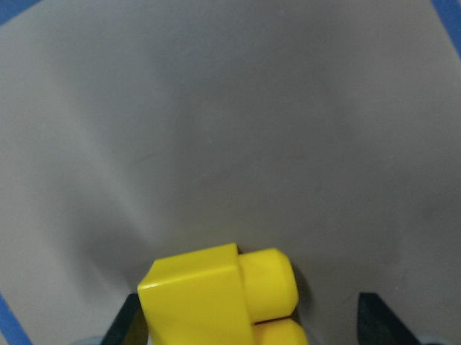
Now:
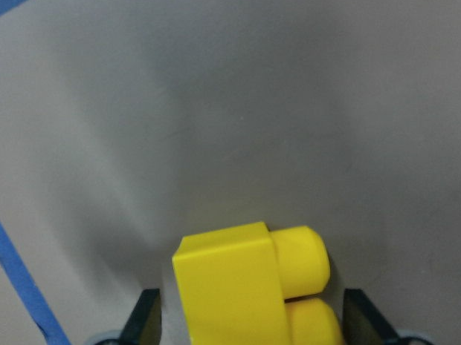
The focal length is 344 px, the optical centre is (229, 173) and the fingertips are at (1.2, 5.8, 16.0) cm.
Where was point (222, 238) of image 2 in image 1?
[191, 262]
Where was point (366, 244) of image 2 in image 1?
[338, 263]
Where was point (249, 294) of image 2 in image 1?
[215, 319]
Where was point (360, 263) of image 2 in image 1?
[333, 282]
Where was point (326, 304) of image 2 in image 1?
[297, 326]
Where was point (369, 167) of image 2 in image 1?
[339, 186]
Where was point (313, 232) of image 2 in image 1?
[281, 255]
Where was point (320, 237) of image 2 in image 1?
[288, 260]
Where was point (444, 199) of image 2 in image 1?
[416, 216]
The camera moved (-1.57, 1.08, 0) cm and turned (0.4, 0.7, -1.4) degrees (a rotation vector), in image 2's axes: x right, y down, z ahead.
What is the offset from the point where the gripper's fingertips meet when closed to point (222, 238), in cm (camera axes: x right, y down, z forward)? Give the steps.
Match in image 1: (191, 262)
Lens distortion: small
With the camera's turn undone = (191, 262) rotated by (-0.4, -0.7, 1.4) degrees = (184, 264)
Parallax in x = 184 - 222 = -38 px
Pixels from centre = 184 - 229 = -45 px
Depth = (focal length * move right - pixels from centre * move ahead) / parallax = (344 * (-1.57) - (-45) * 0) / (-38) = (-540.08 - 0) / (-38) = -540.08 / (-38) = 14.2 cm
Right of the camera = (x - centre x) * depth / focal length = (222 - 229) * 14.2 / 344 = -0.3 cm
Down from the camera = (y - centre y) * depth / focal length = (238 - 173) * 14.2 / 344 = 2.7 cm
Offset = (right, down, depth) - fingertips = (-0.3, 2.7, 14.2) - (1.2, 5.8, 16.0) = (-1.5, -3.1, -1.8) cm
Would closing now pinch that exact spot? no
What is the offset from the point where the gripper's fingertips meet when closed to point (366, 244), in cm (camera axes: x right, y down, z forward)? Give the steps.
Match in image 1: (338, 263)
Lens distortion: small
With the camera's turn undone = (338, 263) rotated by (-0.4, -0.7, 1.4) degrees = (331, 268)
Parallax in x = 331 - 366 = -35 px
Pixels from centre = 331 - 229 = 102 px
Depth = (focal length * move right - pixels from centre * move ahead) / parallax = (344 * (-1.57) - 102 * 0) / (-35) = (-540.08 - 0) / (-35) = -540.08 / (-35) = 15.4 cm
Right of the camera = (x - centre x) * depth / focal length = (366 - 229) * 15.4 / 344 = 6.1 cm
Down from the camera = (y - centre y) * depth / focal length = (244 - 173) * 15.4 / 344 = 3.2 cm
Offset = (right, down, depth) - fingertips = (6.1, 3.2, 15.4) - (1.2, 5.8, 16.0) = (4.9, -2.6, -0.6) cm
Would closing now pinch that exact spot? no
